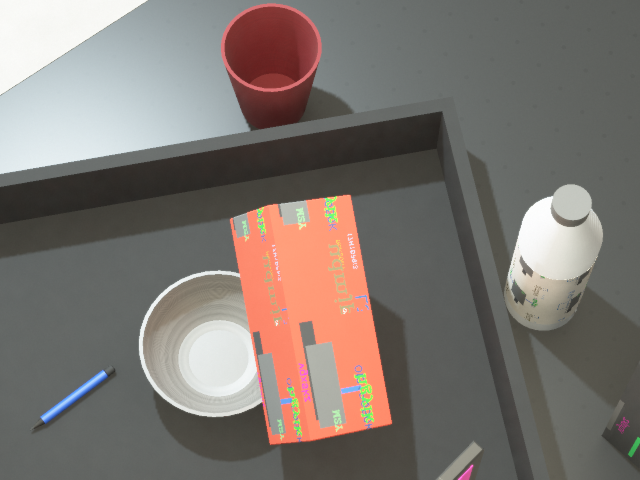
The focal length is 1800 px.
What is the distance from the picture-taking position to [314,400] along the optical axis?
54.91 inches

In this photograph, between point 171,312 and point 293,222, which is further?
point 171,312

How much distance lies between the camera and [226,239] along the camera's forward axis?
5.104 ft

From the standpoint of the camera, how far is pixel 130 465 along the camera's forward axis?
1475 millimetres

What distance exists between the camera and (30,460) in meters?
1.48

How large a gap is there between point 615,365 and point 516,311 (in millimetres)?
95

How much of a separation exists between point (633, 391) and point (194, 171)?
0.42 metres

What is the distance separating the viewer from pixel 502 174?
158.5cm

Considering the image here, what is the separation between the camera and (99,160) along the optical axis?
4.937 ft

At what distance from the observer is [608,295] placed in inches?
60.65

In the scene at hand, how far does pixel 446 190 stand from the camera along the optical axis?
1576 millimetres

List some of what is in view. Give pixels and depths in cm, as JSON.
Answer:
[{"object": "cup", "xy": [271, 62], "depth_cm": 160.5}, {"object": "box", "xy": [310, 320], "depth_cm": 140.3}]

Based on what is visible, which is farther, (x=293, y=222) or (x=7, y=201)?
(x=7, y=201)

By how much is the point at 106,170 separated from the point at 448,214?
0.983ft

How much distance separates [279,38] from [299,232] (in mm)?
238

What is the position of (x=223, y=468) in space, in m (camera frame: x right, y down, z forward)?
(-0.079, 0.188, 1.474)

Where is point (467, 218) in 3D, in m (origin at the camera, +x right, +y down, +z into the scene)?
(0.123, -0.018, 1.494)
